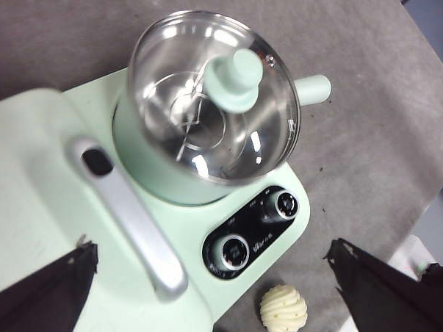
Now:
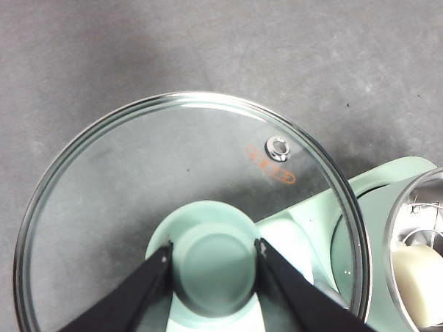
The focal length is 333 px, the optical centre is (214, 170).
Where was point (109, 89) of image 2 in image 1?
out of view
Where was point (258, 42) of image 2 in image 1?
out of view
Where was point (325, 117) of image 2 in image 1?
[113, 25]
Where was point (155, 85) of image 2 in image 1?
out of view
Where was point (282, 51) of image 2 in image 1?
out of view
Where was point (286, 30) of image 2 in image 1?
out of view
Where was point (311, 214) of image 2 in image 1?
[90, 95]
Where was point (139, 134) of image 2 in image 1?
out of view
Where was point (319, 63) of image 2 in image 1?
out of view
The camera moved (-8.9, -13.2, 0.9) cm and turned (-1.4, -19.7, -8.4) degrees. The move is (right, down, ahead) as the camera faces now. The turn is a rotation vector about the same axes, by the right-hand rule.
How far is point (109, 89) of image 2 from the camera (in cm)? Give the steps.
Match in image 1: out of view, so can't triangulate
Depth ≈ 39.3 cm
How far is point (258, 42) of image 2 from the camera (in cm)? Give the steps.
Match in image 1: out of view, so can't triangulate
Depth ≈ 43.5 cm
